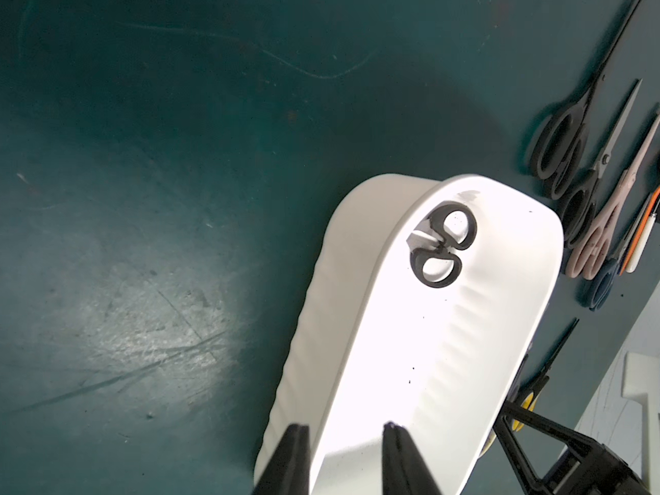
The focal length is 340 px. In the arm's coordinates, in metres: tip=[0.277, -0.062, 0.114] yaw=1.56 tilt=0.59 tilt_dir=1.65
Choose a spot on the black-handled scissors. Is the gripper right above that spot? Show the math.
Black-handled scissors: at (576, 205)
Spot straight below the gripper: (234, 286)
Gap right in the image: about 0.336 m
Gap up in the image: about -0.015 m (as if seen from straight overhead; perspective puts the point's pixel above the landing spot)
Image right, in the arm's axes = (cos(yaw), sin(yaw)) = (cos(1.56), sin(1.56)) = (0.011, 1.000)
Image up, in the arm's axes = (-sin(yaw), cos(yaw)) = (-1.000, 0.011)
Move = gap right * image right + gap up * image up = 0.336 * (0.011, 1.000) + (-0.015) * (-1.000, 0.011) = (0.019, 0.336) m
Target = tip + move = (0.277, -0.062) + (0.019, 0.336) = (0.296, 0.274) m
Length of the move = sqrt(0.019^2 + 0.336^2) = 0.337 m
Lined up (within 0.02 m)? 0.337 >= 0.02, so no
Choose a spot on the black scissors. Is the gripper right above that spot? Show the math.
Black scissors: at (555, 156)
Spot straight below the gripper: (234, 286)
Gap right in the image: about 0.267 m
Gap up in the image: about 0.037 m
Image right, in the arm's axes = (cos(yaw), sin(yaw)) = (cos(1.56), sin(1.56)) = (0.011, 1.000)
Image up, in the arm's axes = (-sin(yaw), cos(yaw)) = (-1.000, 0.011)
Move = gap right * image right + gap up * image up = 0.267 * (0.011, 1.000) + 0.037 * (-1.000, 0.011) = (-0.034, 0.267) m
Target = tip + move = (0.277, -0.062) + (-0.034, 0.267) = (0.243, 0.205) m
Length of the move = sqrt((-0.034)^2 + 0.267^2) = 0.269 m
Lined up (within 0.02 m)? 0.269 >= 0.02, so no
